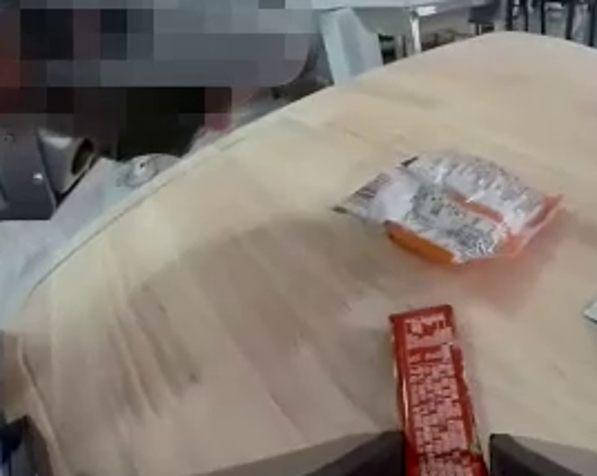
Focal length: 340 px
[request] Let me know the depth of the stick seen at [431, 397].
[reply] 10.3 centimetres
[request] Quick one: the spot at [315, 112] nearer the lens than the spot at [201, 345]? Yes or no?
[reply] no
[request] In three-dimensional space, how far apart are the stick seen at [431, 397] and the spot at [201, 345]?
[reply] 11.5 centimetres
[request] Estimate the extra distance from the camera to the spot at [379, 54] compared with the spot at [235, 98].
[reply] 168.8 centimetres
